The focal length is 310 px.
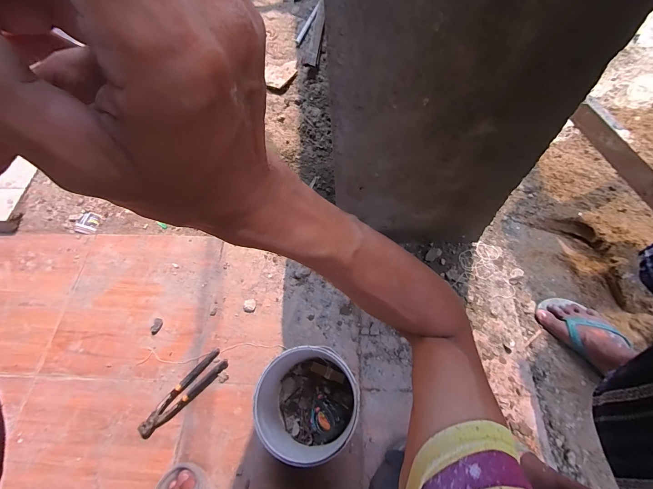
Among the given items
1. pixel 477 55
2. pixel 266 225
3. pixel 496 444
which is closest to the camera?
pixel 266 225

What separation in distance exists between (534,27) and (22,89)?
505 mm

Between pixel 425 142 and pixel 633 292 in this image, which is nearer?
pixel 425 142

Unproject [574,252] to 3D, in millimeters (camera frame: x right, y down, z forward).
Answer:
(696, 24, 862)

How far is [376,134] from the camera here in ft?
1.747

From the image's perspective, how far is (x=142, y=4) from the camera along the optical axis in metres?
0.071

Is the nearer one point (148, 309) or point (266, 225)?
point (266, 225)

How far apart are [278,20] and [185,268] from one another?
1.134 m

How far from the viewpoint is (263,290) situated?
2.735 feet

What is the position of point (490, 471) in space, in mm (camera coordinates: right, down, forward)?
(110, 152, 206)

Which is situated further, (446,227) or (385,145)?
(446,227)

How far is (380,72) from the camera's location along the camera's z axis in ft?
1.415

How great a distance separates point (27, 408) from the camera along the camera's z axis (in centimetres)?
71.3

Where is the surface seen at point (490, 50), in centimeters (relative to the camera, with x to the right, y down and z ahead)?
(21.6, -25.6, 40.4)

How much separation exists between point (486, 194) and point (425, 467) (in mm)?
610

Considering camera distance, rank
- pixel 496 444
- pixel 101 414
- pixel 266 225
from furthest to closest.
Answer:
pixel 101 414 > pixel 496 444 > pixel 266 225

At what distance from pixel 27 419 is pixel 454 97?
1104 mm

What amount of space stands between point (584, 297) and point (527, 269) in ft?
0.470

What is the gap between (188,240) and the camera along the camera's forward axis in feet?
2.992

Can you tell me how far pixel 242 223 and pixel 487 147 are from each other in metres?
0.543

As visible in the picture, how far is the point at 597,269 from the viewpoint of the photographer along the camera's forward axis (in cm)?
79.3

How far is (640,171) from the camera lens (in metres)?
0.721

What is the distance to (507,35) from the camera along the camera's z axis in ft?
1.274
